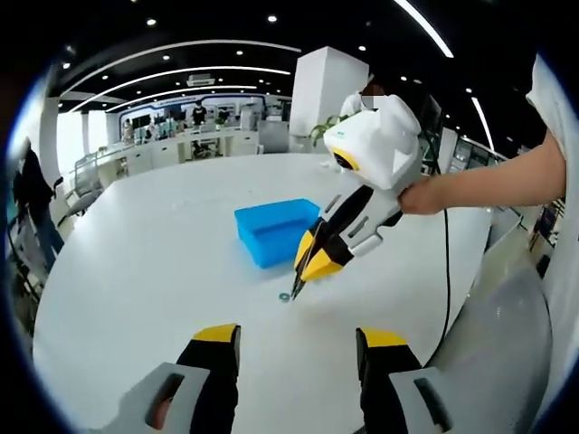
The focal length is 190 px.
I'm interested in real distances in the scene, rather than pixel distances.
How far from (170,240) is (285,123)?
2320 mm

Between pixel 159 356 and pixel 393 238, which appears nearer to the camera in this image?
pixel 159 356

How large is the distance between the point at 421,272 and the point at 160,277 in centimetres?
50.3

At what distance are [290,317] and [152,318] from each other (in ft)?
0.676

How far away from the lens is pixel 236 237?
0.377 m

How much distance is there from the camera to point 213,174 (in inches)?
27.51

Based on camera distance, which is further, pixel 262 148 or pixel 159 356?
pixel 262 148

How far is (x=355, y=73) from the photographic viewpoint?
2149 millimetres

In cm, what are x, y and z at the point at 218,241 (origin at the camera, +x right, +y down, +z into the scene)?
(-16.3, 1.5, 35.8)

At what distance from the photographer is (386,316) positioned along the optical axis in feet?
0.828

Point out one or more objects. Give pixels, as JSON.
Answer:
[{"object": "tweezers", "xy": [298, 285]}]

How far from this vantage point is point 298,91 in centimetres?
246.2

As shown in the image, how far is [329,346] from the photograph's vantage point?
21.1 cm

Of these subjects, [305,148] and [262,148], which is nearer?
[262,148]

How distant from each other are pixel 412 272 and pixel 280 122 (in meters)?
2.381

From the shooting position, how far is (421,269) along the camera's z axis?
1.146 feet

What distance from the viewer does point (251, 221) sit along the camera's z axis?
380 mm

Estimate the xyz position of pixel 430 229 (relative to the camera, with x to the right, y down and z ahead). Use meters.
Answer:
(0.418, -0.016, 0.516)
